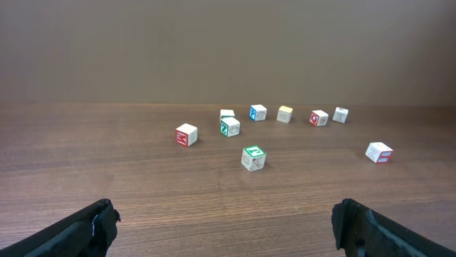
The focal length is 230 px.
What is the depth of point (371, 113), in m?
0.688
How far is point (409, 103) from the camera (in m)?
0.772
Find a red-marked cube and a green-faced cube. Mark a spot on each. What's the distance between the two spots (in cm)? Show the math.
Red-marked cube: pixel (378, 151), depth ≈ 44.8 cm
Green-faced cube: pixel (252, 157), depth ≈ 38.5 cm
Gap in the image plane ≈ 25.3 cm
Depth gap = 44.8 − 38.5 = 6.3 cm
Straight-line distance = √(gap in the image plane² + depth gap²) = √(25.3² + 6.3²) = 26.1 cm
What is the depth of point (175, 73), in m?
0.578
